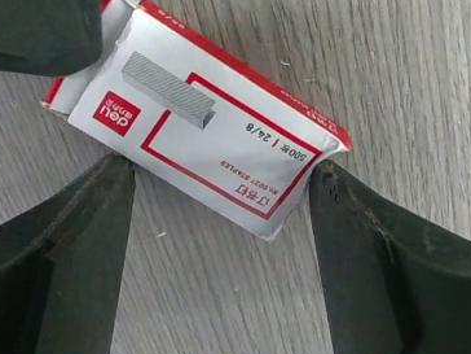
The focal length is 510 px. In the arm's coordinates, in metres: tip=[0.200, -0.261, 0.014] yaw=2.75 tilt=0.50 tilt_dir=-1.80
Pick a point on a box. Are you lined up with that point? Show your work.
Box: pixel (167, 99)
Where the gripper would land: (218, 167)
Gap right in the image ≈ -0.012 m
Gap up in the image ≈ 0.025 m
Image right, in the arm's axes = (cos(yaw), sin(yaw)) = (cos(2.75), sin(2.75)) = (-0.924, 0.382)
Image up, in the arm's axes = (-sin(yaw), cos(yaw)) = (-0.382, -0.924)
Move = gap right * image right + gap up * image up = -0.012 * (-0.924, 0.382) + 0.025 * (-0.382, -0.924) = (0.002, -0.028) m
New position = tip + move = (0.200, -0.261) + (0.002, -0.028) = (0.202, -0.289) m
Length of the move = sqrt(0.002^2 + (-0.028)^2) = 0.028 m
Lined up (within 0.02 m)? 0.028 >= 0.02, so no
